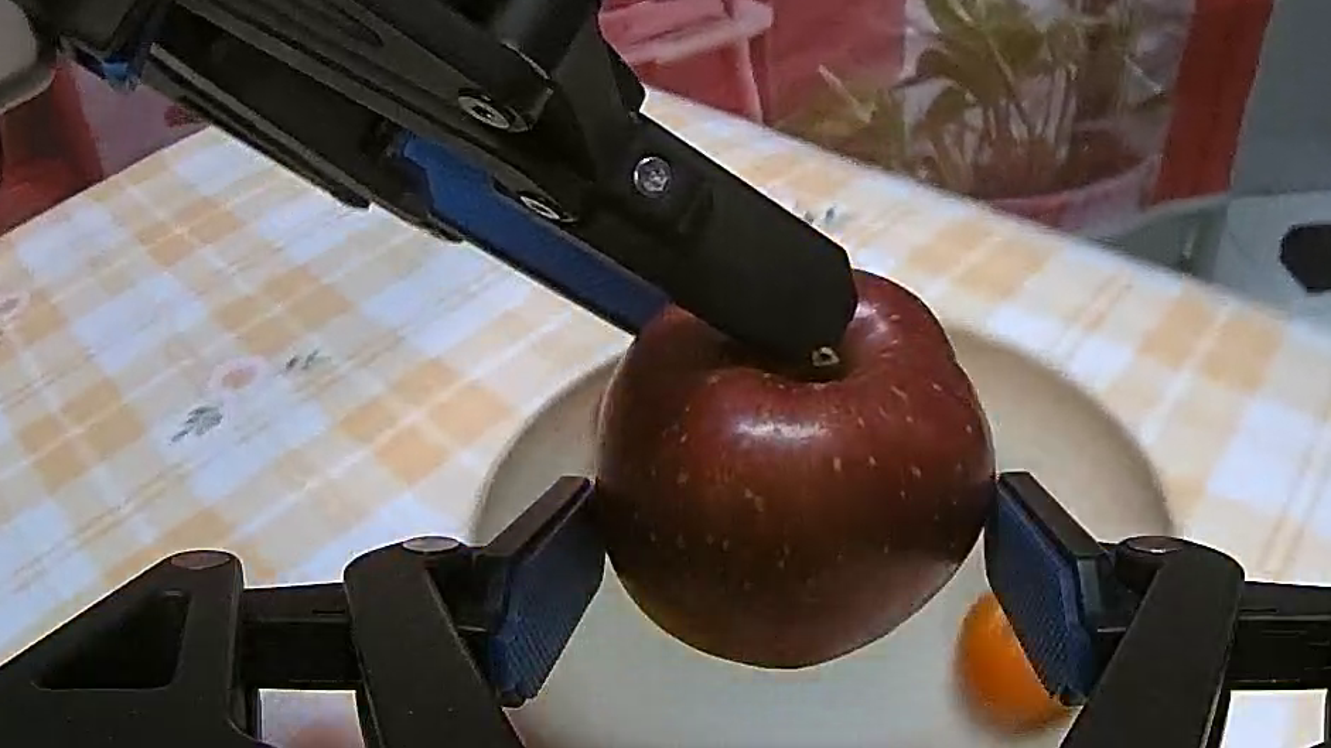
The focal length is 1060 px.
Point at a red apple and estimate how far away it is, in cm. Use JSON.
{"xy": [775, 518], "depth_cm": 12.2}
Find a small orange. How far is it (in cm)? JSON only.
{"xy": [996, 670], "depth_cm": 24.1}
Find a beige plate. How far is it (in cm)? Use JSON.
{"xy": [634, 703], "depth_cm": 25.3}
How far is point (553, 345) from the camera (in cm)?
38.8
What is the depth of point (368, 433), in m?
0.345
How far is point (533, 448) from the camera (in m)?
0.309
